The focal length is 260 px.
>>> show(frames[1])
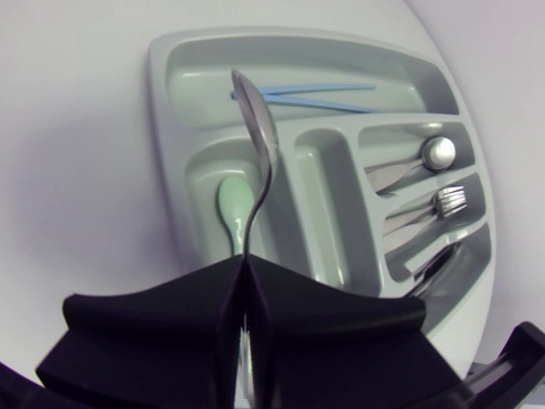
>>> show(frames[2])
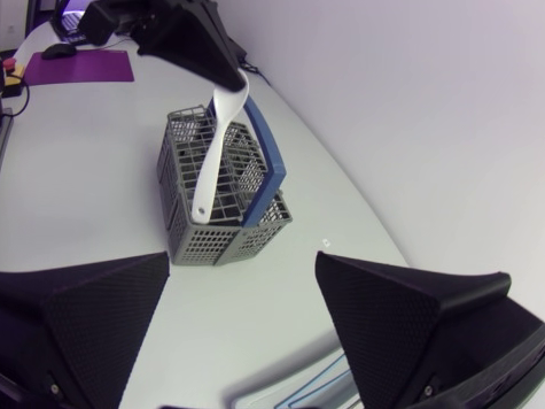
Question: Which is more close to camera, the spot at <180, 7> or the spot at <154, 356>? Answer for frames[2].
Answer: The spot at <180, 7>

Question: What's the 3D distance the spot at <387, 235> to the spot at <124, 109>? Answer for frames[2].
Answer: 0.763 meters

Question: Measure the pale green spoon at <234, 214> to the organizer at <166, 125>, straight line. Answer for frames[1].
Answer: 0.071 meters

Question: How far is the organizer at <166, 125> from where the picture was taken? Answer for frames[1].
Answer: 0.131 meters

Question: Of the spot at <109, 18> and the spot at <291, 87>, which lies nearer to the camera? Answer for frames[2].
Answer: The spot at <109, 18>

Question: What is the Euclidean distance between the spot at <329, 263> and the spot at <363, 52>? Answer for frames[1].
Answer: 0.197 meters

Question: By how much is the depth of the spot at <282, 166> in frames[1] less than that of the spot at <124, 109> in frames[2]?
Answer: 0.356 meters

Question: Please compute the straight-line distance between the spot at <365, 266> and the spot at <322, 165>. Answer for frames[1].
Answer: 0.080 meters

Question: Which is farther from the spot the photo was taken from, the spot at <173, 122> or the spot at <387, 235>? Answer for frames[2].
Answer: The spot at <387, 235>

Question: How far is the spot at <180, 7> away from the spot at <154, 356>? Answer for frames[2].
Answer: 0.358 meters

